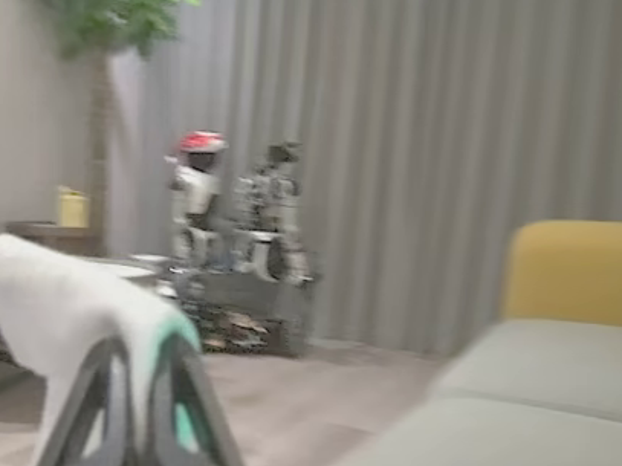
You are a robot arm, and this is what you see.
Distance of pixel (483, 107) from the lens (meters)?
Roughly 3.70 meters
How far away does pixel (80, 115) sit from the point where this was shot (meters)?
Roughly 3.74 meters
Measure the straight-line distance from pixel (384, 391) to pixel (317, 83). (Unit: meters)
Roughly 1.70 meters
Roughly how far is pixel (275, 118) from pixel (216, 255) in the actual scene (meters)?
Roughly 0.81 meters
